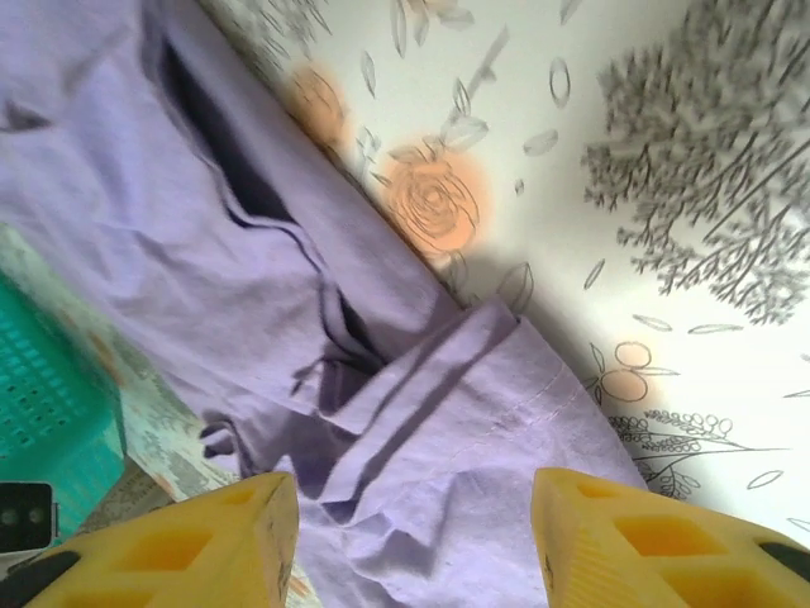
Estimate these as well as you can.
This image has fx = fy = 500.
1. If the purple cloth seen at column 161, row 180 were pushed a little toward the right edge of the frame, would it get farther from the centre?
no
2. Someone sharing the camera's viewpoint is told to glance toward the purple cloth seen at column 161, row 180. With 12 o'clock straight ahead, should they glance nearer 9 o'clock or 3 o'clock?
9 o'clock
